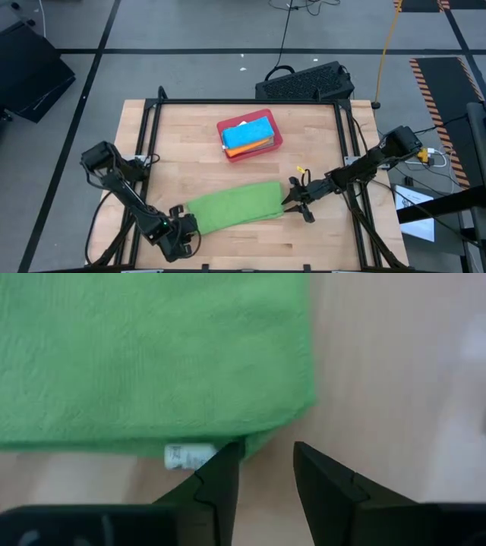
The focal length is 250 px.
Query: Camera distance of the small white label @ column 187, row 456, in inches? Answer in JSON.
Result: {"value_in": 4.2}
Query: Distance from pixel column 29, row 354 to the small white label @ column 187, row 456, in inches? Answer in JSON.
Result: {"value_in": 3.3}
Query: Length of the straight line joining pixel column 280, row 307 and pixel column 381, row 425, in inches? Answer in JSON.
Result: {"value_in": 3.1}
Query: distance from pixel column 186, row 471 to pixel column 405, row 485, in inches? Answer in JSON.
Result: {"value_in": 4.4}
